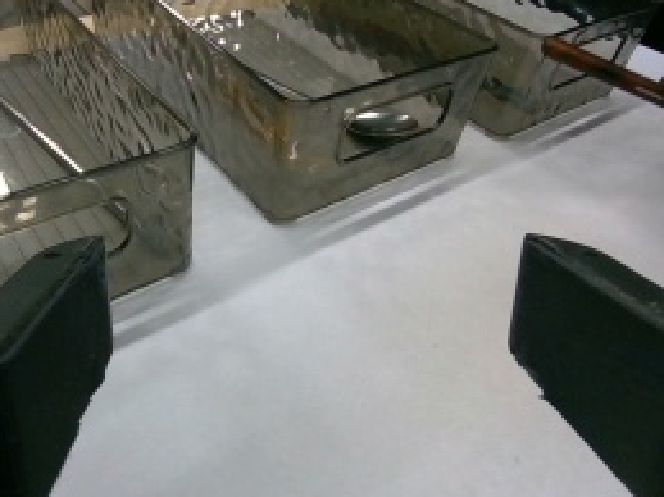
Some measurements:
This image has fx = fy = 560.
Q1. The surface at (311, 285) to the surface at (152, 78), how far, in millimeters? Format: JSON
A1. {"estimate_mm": 190}

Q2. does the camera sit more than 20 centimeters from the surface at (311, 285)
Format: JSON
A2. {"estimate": true}

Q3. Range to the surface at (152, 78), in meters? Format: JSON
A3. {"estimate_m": 0.358}

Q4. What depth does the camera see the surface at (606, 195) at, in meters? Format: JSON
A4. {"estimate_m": 0.374}

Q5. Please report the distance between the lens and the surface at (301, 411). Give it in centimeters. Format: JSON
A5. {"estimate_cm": 22.8}

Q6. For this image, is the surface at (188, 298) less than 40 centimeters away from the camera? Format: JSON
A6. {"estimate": true}

